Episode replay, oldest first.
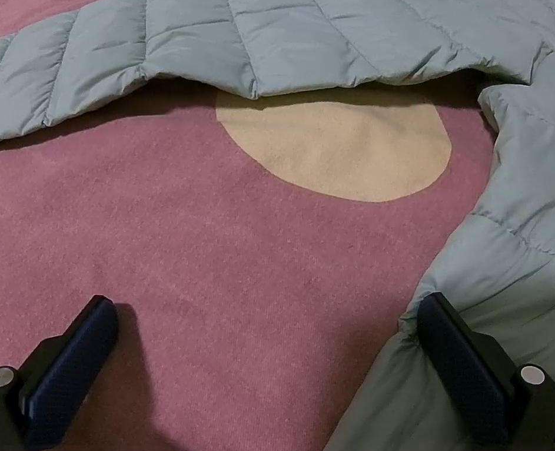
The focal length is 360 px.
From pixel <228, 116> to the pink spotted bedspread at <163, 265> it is 7 centimeters.
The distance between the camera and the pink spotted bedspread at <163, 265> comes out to 12 centimeters.
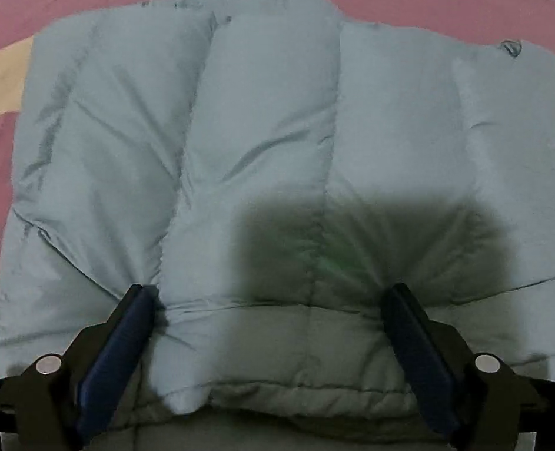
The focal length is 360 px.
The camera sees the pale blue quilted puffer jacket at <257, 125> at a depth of 14 centimeters.
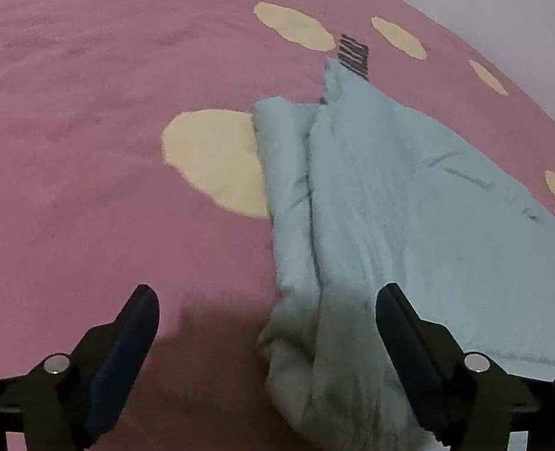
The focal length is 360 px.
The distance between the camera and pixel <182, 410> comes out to 13 centimeters.
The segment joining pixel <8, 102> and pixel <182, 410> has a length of 19 centimeters.
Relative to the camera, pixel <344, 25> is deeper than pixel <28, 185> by 29 centimeters.
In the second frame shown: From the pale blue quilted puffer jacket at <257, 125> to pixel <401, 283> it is 8 centimeters.
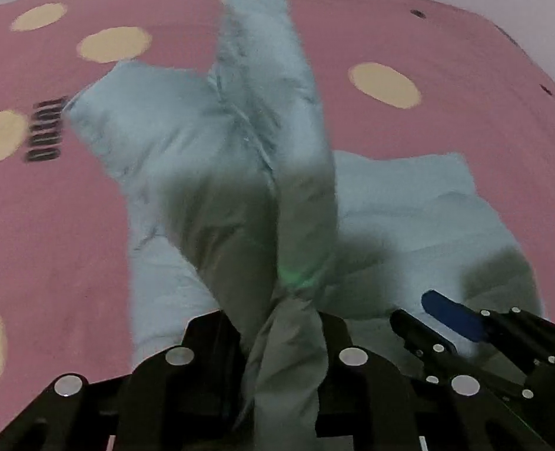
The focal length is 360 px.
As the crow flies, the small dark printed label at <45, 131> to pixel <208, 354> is 38 centimeters.
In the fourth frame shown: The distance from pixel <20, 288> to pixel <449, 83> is 62 centimeters.
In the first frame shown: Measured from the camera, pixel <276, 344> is 10 centimeters away.
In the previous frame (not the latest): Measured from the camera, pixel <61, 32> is 21 centimeters away.
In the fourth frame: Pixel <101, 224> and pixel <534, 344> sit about 34 centimeters from each other.
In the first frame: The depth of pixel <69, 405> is 7 centimeters.
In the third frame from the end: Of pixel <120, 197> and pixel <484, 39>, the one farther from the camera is pixel <484, 39>.
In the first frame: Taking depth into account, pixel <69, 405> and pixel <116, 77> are 14 centimeters apart.
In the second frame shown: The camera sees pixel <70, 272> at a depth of 11 centimeters.
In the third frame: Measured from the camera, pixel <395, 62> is 43 centimeters away.
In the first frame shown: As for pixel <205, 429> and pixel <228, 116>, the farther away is pixel <228, 116>.
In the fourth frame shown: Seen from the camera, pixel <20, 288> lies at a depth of 24 centimeters.
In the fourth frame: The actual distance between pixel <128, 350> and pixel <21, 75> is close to 40 centimeters.
